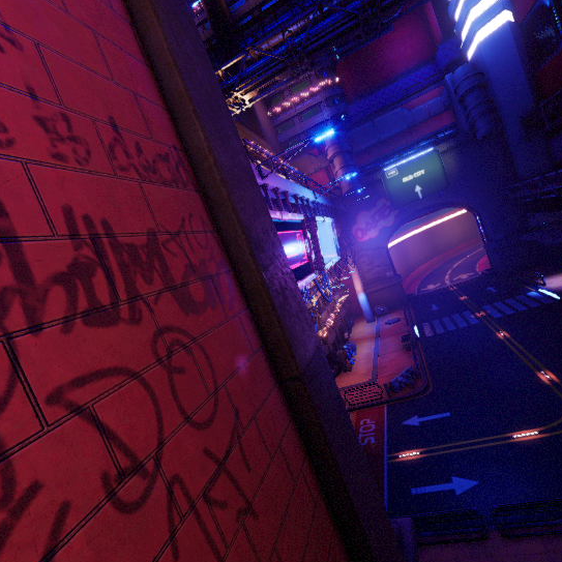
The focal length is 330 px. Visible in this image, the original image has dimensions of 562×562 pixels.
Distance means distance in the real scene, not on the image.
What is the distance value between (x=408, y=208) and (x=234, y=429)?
46385 millimetres

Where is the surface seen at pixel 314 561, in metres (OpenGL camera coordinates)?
(0.36, -2.99, -3.45)

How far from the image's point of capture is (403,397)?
2275 centimetres

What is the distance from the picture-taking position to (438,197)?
43079mm

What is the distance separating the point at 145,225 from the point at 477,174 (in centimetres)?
4830

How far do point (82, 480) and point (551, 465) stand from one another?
18.2 meters

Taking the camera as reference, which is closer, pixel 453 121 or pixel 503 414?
pixel 503 414

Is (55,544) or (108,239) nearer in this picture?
(55,544)

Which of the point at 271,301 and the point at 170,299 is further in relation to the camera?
the point at 271,301

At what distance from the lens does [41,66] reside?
2499 millimetres

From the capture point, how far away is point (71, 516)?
1650mm

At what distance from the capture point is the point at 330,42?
71.0 feet

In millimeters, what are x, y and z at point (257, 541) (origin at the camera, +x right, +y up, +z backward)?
(-196, -2211, -2770)

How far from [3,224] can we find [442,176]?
47.8 m

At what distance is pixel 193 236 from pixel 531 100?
47.8 m

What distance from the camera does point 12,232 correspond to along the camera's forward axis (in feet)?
6.21

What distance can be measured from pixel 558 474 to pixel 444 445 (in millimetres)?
4950

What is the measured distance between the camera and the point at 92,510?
174cm

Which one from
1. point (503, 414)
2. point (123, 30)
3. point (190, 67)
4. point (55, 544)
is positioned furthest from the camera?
point (503, 414)

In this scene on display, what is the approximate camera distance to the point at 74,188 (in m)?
2.37

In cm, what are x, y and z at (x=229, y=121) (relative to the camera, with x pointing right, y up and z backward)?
(-73, 229, -486)

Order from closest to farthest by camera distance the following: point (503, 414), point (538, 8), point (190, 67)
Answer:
point (190, 67)
point (503, 414)
point (538, 8)

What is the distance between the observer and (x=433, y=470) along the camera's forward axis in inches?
612
